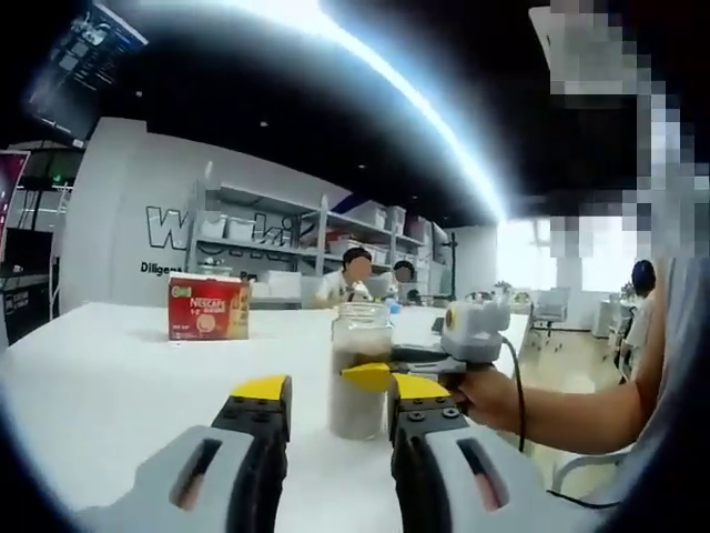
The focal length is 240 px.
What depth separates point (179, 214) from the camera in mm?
2120

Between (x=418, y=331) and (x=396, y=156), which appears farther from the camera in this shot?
(x=396, y=156)

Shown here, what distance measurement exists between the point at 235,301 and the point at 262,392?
59.8 centimetres

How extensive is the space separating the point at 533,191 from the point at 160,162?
19.039ft

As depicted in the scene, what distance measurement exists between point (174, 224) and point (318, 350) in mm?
2498

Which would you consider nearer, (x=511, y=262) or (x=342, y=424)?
(x=342, y=424)

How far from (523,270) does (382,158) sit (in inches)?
140.00

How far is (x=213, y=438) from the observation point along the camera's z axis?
5.0cm

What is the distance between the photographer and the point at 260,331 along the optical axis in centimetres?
75.0

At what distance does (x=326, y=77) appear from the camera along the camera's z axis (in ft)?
5.263

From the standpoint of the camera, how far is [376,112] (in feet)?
6.958

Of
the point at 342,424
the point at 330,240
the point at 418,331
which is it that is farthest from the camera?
the point at 330,240

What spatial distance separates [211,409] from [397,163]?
11.433 ft

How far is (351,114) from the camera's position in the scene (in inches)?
84.96

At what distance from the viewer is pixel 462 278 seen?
482.4cm

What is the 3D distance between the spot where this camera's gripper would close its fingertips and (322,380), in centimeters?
33.5

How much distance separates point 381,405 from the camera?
0.239m

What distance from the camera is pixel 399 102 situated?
6.348 feet

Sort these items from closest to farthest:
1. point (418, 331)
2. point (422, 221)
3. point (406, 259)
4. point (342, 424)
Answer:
point (342, 424), point (418, 331), point (406, 259), point (422, 221)

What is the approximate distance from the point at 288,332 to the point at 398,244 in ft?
12.714

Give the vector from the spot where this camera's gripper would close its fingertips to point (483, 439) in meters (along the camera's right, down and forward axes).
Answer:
(0.044, 0.002, -0.076)

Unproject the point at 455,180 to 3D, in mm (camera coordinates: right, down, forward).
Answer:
(1798, -1485, 3447)

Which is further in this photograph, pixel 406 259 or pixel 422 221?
pixel 422 221

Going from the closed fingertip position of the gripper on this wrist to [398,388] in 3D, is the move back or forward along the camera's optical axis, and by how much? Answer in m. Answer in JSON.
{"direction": "back", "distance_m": 0.031}

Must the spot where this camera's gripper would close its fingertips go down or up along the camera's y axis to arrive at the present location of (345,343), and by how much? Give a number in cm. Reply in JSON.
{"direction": "down", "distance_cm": 2.9}

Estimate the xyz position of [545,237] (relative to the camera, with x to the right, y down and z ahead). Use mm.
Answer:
(4015, -652, 3490)

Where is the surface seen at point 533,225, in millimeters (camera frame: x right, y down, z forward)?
(3862, -900, 3717)
